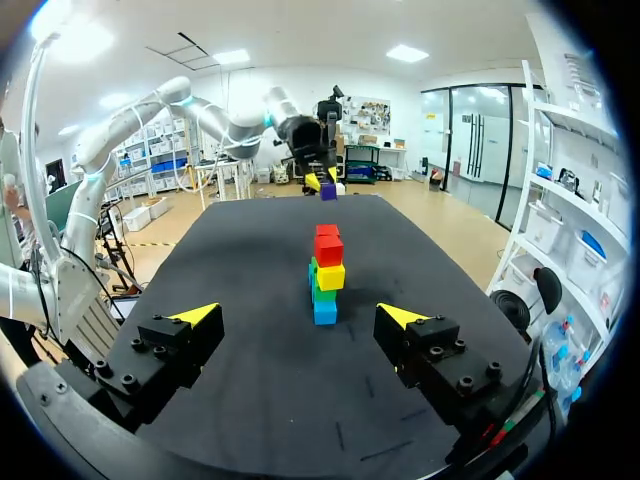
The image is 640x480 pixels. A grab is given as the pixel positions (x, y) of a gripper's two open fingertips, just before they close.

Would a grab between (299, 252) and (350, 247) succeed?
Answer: Yes

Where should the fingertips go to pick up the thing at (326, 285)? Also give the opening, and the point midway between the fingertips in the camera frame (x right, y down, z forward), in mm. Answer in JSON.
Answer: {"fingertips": [[307, 258], [345, 255]], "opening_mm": 54, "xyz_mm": [28, 33, 287]}

